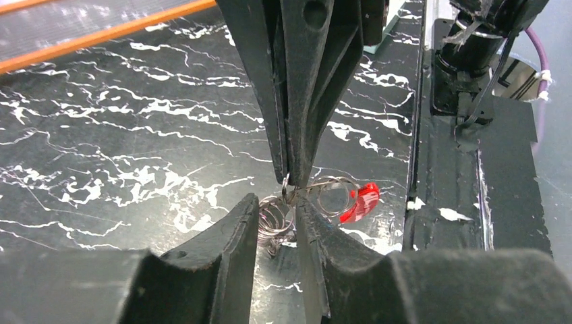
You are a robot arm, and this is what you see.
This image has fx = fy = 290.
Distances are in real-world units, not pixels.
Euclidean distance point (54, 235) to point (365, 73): 40.4 cm.
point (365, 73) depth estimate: 39.4 cm.
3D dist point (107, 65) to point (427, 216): 46.5 cm.
